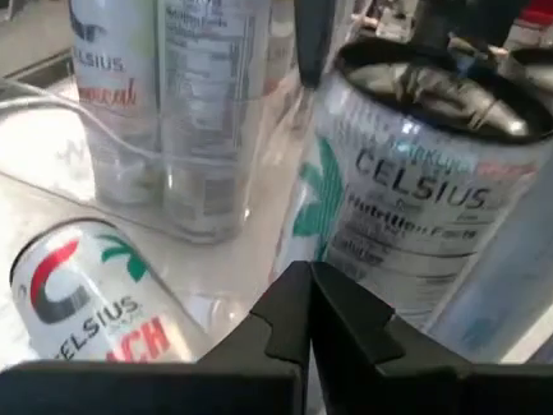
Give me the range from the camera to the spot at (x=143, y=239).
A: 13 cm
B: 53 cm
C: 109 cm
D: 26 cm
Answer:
D
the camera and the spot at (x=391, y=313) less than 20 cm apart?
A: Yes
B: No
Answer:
A
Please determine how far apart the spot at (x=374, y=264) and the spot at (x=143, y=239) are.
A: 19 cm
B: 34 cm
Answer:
A
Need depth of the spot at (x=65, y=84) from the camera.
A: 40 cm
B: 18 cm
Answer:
A
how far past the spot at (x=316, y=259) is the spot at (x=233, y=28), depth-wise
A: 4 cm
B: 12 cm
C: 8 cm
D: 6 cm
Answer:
C
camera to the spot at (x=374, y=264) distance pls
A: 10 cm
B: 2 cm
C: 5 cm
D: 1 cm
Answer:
A
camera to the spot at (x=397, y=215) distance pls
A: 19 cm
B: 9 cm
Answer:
B
